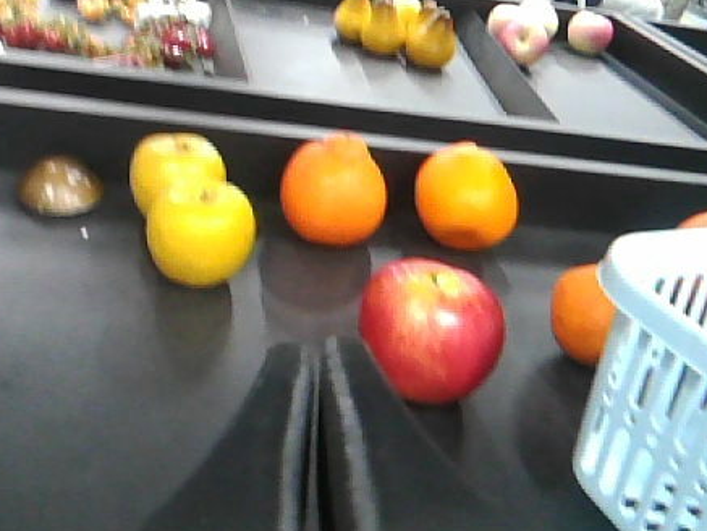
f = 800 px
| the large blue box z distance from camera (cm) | Not found |
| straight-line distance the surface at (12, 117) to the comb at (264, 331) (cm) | Comb not visible |
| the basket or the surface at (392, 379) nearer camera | basket |
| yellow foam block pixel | Can't see any yellow foam block |
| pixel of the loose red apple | (432, 331) |
